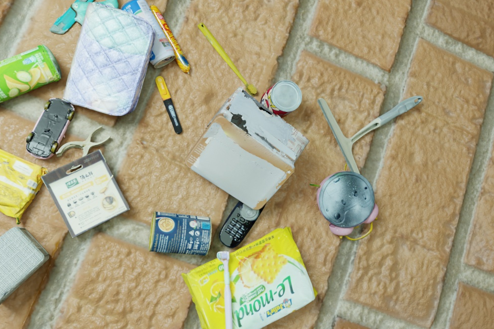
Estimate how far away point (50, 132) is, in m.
0.834
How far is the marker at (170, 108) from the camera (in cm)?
92.2
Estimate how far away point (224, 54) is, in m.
0.958
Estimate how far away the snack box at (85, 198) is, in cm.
84.2
